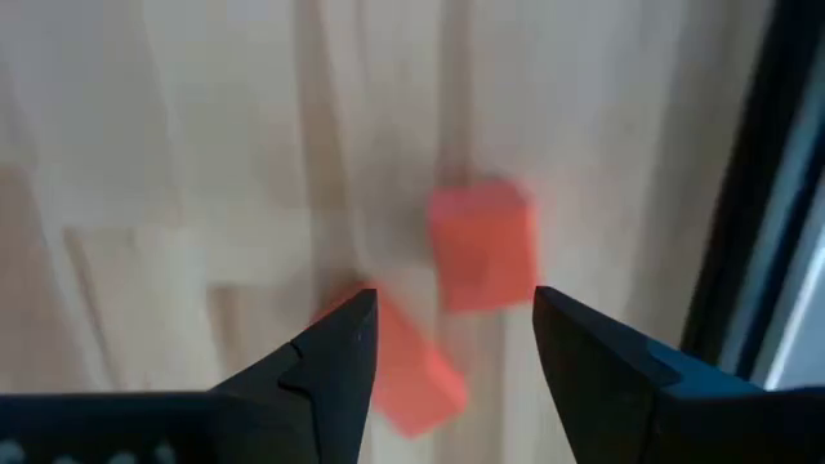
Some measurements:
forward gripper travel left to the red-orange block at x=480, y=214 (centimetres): 1.8
